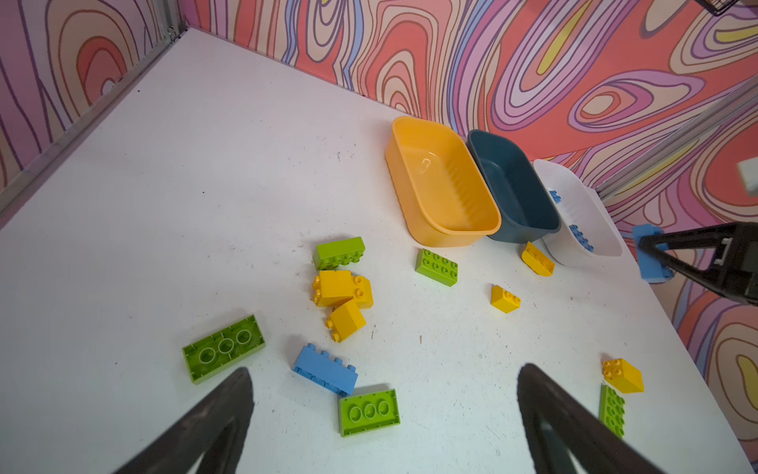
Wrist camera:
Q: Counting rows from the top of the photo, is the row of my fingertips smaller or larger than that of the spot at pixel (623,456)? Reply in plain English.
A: The row number is smaller for the fingertips.
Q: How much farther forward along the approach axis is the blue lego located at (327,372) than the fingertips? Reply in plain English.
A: Projected onto the approach axis, the distance from the fingertips to the blue lego located at (327,372) comes to 12.0 centimeters.
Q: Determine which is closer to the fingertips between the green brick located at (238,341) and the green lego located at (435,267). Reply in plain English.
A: Between the green brick located at (238,341) and the green lego located at (435,267), the end effector is closest to the green brick.
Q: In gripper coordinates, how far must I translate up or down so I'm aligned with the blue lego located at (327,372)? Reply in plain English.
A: The up/down offset of the blue lego located at (327,372) from the tool axis, in the end effector's frame, is 15.1 centimeters down.
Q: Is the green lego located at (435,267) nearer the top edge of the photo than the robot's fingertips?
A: Yes.
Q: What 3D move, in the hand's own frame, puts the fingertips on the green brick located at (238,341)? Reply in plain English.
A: The hand-frame displacement from the fingertips to the green brick located at (238,341) is 13.9 centimeters to the left, 11.9 centimeters down and 12.9 centimeters forward.
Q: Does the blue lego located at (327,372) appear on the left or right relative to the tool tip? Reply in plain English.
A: In this image, the blue lego located at (327,372) sits on the gripper's left.
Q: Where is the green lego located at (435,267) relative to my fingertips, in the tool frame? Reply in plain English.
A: The TCP reaches the green lego located at (435,267) after a tool-frame translation of 8.7 centimeters to the right, 13.7 centimeters down and 27.6 centimeters forward.
